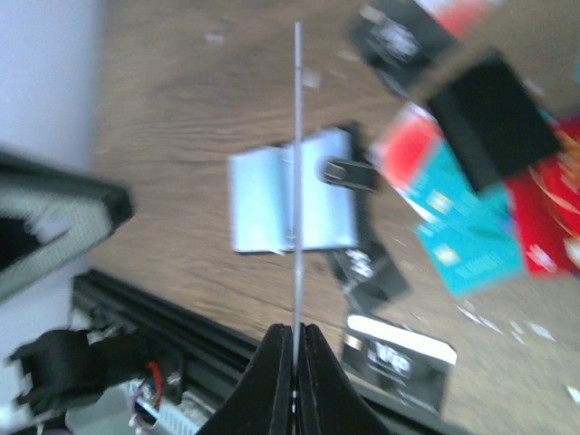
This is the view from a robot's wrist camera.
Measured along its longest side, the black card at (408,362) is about 8cm.
